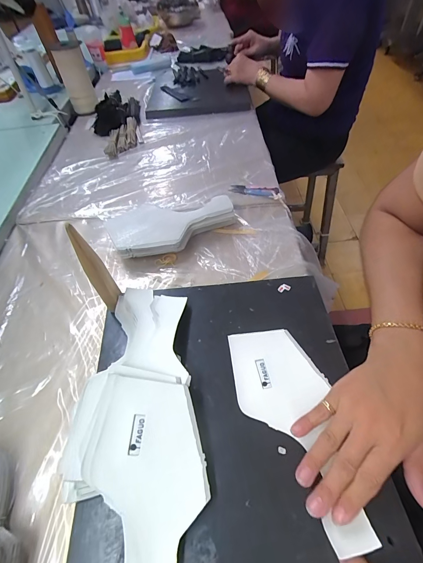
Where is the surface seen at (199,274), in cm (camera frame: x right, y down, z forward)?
(-1.9, -1.2, 45.4)

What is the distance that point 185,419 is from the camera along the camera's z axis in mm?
287

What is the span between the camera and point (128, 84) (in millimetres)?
989

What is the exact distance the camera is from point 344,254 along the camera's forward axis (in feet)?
4.533

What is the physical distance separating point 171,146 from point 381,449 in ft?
2.297

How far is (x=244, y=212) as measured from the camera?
0.542 metres

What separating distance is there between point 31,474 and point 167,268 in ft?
0.992

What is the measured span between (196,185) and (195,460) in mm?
492

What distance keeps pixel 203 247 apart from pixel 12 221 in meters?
0.381

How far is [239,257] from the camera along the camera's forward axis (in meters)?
0.468

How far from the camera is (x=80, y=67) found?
0.786 meters

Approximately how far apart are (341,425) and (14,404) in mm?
373

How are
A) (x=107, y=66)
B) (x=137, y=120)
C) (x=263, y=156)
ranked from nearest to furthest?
1. (x=263, y=156)
2. (x=137, y=120)
3. (x=107, y=66)

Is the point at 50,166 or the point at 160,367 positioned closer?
the point at 160,367

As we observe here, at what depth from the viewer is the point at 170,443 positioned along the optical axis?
275 mm

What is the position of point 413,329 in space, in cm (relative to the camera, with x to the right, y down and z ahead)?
(20.0, 4.8, 28.0)

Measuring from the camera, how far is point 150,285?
45.0cm

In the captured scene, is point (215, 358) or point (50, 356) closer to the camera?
point (215, 358)

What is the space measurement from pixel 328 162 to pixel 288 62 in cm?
33.0

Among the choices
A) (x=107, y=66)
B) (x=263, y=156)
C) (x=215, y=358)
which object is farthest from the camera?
(x=107, y=66)

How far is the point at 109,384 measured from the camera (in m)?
0.290

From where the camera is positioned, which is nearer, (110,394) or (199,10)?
(110,394)

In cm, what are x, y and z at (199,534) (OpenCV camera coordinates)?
(-1.1, 22.5, 25.1)
